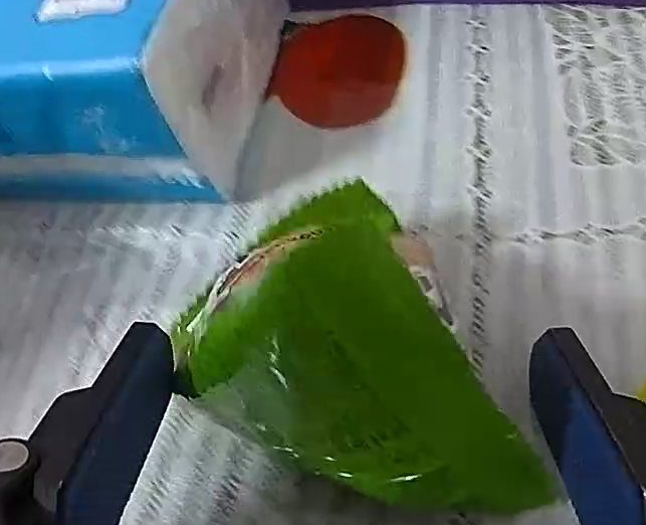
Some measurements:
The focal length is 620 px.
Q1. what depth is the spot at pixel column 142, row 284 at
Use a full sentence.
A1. From the viewpoint of this photo, the spot at pixel column 142, row 284 is 0.156 m away.

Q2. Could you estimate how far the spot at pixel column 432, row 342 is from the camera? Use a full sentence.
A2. The spot at pixel column 432, row 342 is at a depth of 0.081 m.

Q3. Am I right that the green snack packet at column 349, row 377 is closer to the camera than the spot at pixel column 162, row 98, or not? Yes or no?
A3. yes

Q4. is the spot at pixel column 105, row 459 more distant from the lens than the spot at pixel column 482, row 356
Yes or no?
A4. no

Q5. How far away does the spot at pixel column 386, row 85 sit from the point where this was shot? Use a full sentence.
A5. The spot at pixel column 386, row 85 sits 0.174 m from the camera.

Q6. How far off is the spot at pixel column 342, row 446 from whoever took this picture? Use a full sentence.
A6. From the viewpoint of this photo, the spot at pixel column 342, row 446 is 0.088 m away.

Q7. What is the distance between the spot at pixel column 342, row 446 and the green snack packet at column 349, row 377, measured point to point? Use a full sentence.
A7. A string stretched from the spot at pixel column 342, row 446 to the green snack packet at column 349, row 377 would measure 0.013 m.

